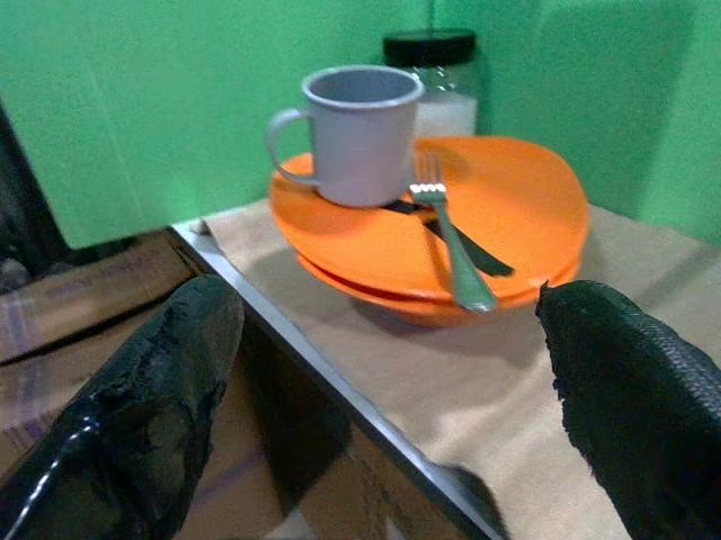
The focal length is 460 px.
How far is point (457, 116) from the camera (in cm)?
44.9
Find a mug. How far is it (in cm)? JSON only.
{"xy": [362, 106], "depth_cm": 27.6}
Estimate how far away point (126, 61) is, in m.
0.39
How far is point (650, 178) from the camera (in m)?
0.38
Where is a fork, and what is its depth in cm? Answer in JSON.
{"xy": [471, 293], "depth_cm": 22.0}
